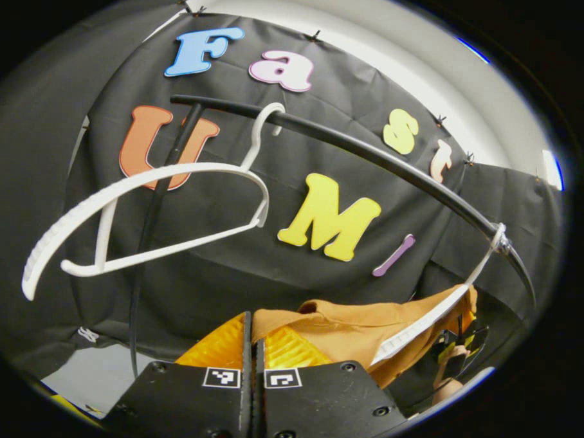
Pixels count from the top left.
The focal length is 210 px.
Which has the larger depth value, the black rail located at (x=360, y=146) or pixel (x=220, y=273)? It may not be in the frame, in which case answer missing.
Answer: It would be pixel (x=220, y=273).
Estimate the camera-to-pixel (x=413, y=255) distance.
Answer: Its depth is about 0.864m.
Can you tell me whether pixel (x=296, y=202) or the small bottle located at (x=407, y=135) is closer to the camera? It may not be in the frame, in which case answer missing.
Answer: missing
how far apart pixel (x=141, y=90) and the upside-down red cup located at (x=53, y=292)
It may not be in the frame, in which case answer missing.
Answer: missing
